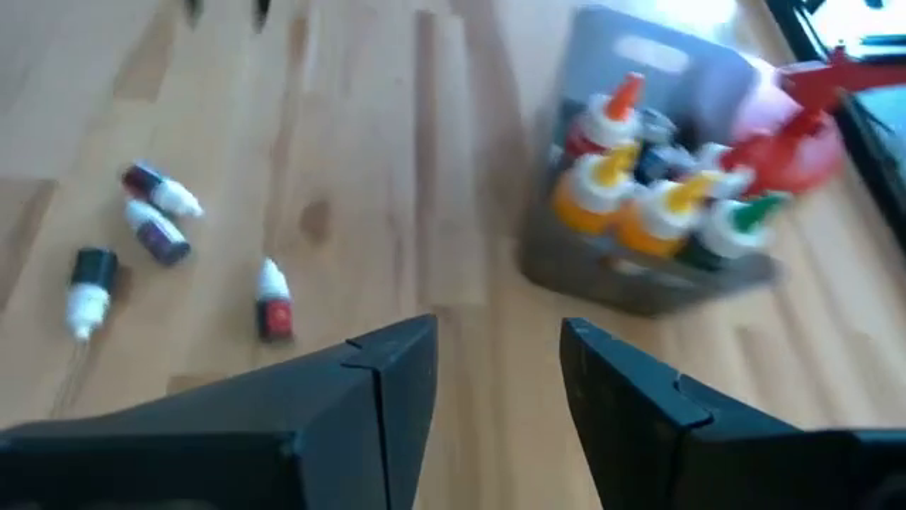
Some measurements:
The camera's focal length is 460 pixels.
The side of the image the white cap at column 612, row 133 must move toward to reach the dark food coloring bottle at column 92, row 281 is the left.
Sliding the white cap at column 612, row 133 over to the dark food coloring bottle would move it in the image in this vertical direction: down.
